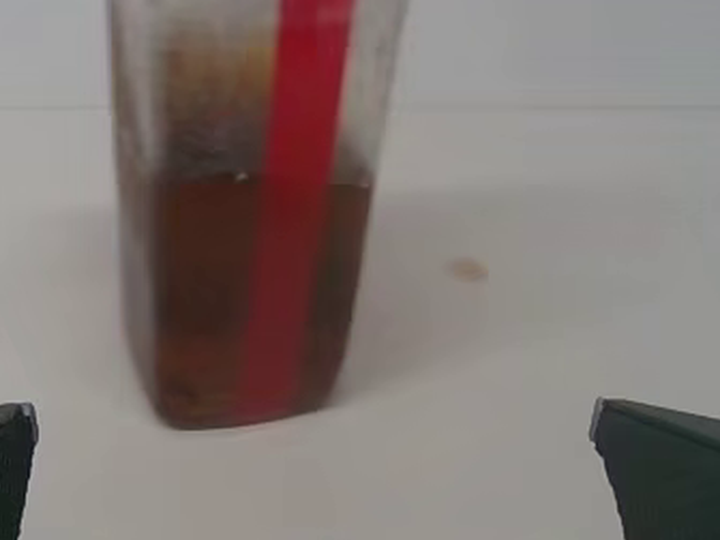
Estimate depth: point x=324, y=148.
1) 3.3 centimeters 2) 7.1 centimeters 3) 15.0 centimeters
3
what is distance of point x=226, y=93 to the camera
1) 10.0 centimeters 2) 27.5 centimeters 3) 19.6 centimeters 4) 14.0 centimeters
4
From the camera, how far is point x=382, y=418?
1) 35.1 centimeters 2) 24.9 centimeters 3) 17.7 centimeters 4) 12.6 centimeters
3
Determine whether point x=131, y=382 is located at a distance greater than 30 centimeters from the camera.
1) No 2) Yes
1
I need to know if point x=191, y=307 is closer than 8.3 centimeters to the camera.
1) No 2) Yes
1
